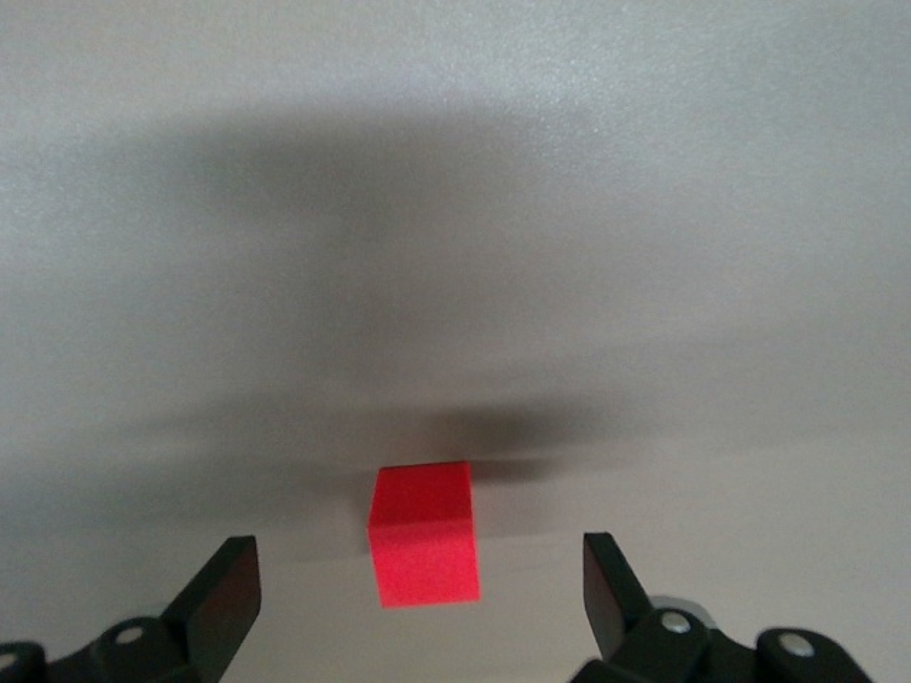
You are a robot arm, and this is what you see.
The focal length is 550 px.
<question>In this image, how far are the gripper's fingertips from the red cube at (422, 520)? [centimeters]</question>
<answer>Approximately 1.8 centimeters.</answer>
